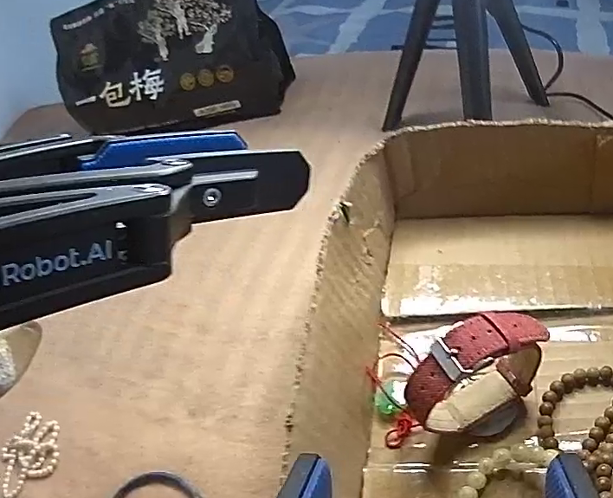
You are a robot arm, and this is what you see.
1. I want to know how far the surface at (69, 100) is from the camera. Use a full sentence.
The estimated depth of the surface at (69, 100) from the camera is 51.9 centimetres.
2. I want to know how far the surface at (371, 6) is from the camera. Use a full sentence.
The estimated depth of the surface at (371, 6) from the camera is 68.4 centimetres.
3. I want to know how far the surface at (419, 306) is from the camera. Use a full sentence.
The estimated depth of the surface at (419, 306) from the camera is 27.2 centimetres.
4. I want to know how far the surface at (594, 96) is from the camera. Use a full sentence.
The estimated depth of the surface at (594, 96) from the camera is 38.3 centimetres.
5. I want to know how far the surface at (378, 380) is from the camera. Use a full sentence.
The estimated depth of the surface at (378, 380) from the camera is 24.9 centimetres.
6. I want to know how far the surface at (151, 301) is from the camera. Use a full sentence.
The estimated depth of the surface at (151, 301) from the camera is 35.2 centimetres.
